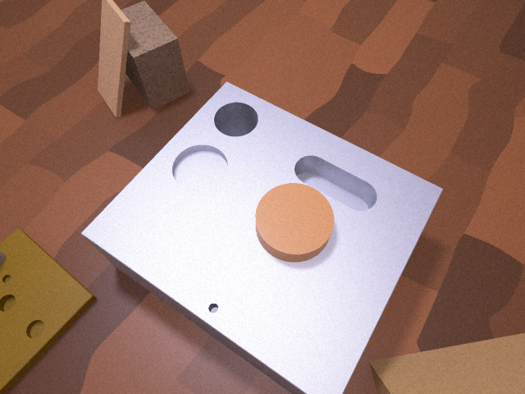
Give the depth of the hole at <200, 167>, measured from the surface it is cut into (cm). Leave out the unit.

0.7

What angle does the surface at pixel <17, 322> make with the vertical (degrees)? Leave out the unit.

90

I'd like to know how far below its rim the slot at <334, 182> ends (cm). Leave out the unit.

2.3

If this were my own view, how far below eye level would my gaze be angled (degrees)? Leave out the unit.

61

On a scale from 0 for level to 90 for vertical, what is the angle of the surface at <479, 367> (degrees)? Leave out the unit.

54

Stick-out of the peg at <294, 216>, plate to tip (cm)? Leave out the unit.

1.4

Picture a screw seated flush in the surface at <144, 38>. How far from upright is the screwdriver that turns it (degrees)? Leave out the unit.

0

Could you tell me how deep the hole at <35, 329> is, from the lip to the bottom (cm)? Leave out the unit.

0.5

